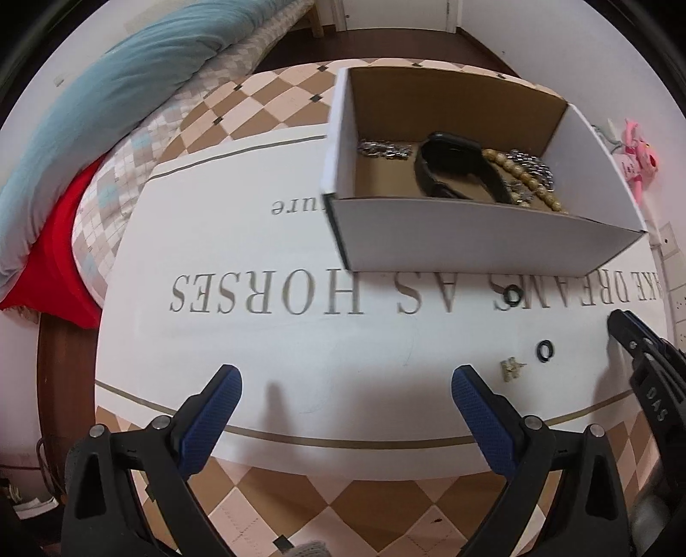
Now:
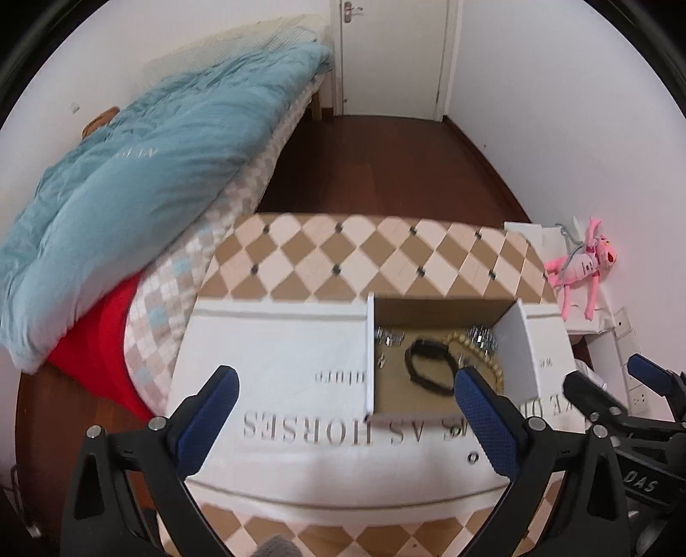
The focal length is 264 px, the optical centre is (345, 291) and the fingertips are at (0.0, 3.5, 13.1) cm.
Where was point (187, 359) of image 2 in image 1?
[131, 232]
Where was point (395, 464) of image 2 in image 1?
[405, 352]
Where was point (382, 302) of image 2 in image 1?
[365, 81]
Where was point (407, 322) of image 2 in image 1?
[412, 131]
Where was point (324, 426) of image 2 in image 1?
[279, 282]
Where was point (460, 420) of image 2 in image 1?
[518, 279]
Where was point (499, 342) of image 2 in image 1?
[556, 173]
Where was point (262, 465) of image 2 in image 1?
[185, 355]
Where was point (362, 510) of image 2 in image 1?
[345, 447]
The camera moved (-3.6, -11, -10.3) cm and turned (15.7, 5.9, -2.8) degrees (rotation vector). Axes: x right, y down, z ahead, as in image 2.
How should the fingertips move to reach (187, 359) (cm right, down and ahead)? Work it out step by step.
In image 1: (131, 232)
Lens distortion: too large to triangulate
Depth ≈ 29.2 cm
Right of the camera ≈ -20.6 cm
Down from the camera ≈ 9.0 cm
From the fingertips = (right, down, depth) − fingertips = (-20.6, 9.0, 29.2) − (0.0, 3.5, 13.1) = (-20.6, 5.5, 16.1) cm
If I closed now, would that point be between the fingertips? no
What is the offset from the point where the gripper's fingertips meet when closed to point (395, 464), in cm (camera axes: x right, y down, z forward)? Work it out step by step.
In image 1: (405, 352)
Lens distortion: too large to triangulate
Depth ≈ 22.9 cm
Right of the camera ≈ 5.2 cm
Down from the camera ≈ 18.1 cm
From the fingertips = (right, down, depth) − fingertips = (5.2, 18.1, 22.9) − (0.0, 3.5, 13.1) = (5.2, 14.6, 9.8) cm
If I closed now, would that point be between the fingertips? no
